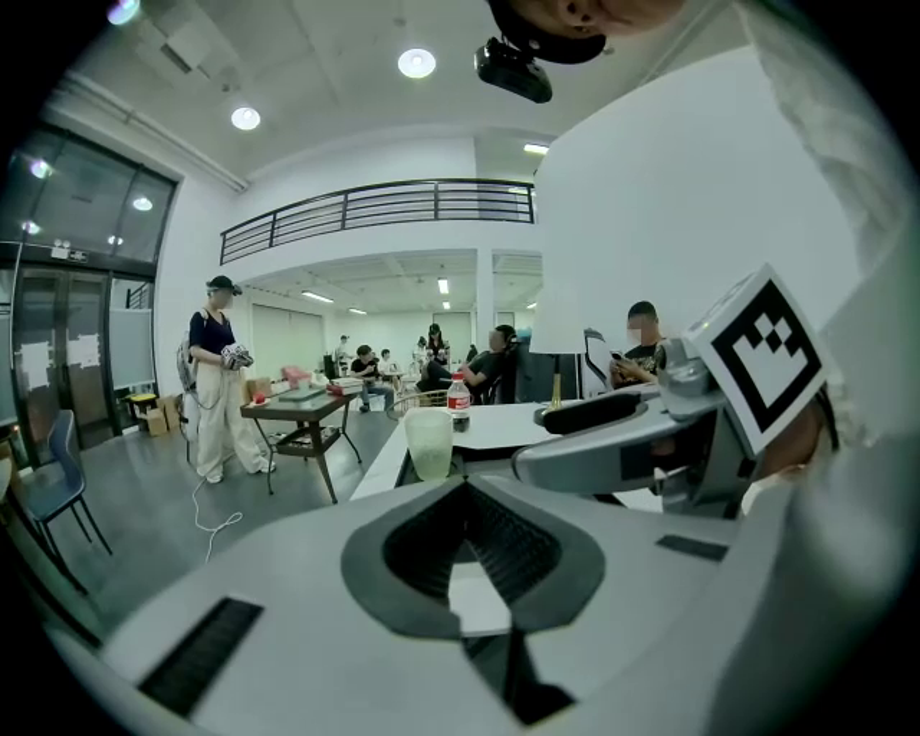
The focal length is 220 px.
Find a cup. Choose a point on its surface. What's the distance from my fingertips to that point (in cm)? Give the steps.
Where the fingertips would meet: pixel (472, 466), depth ≈ 11.0 cm
Cup: pixel (429, 444), depth ≈ 31.8 cm
Forward = object depth − fingertip depth = 31.8 − 11.0 = 20.8 cm
Right of the fingertips ≈ -5.1 cm
Down from the fingertips ≈ 6.6 cm
Total distance = √(forward² + right² + down²) = √(20.8² + (-5.1)² + 6.6²) = 22.4 cm
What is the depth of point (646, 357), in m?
1.089
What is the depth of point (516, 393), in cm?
193.4
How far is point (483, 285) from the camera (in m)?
2.991
